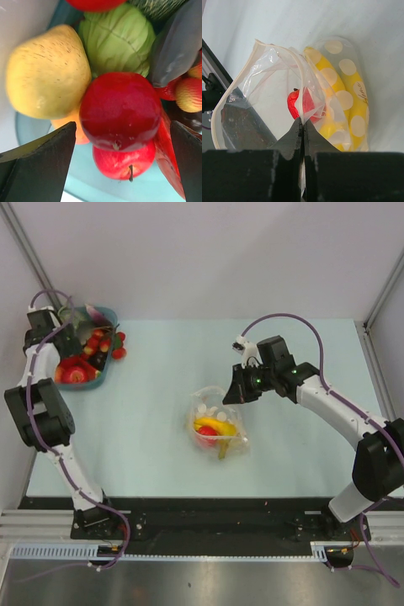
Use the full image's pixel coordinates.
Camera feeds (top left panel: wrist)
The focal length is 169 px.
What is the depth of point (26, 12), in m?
0.143
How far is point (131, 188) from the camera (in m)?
0.263
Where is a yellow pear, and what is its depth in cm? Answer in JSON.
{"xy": [46, 73], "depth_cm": 11.9}
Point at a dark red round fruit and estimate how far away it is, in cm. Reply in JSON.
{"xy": [119, 110], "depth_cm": 12.5}
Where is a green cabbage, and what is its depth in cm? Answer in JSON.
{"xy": [114, 39], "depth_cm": 15.9}
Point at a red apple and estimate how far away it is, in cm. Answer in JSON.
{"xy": [123, 161], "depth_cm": 18.7}
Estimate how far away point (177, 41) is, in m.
0.152
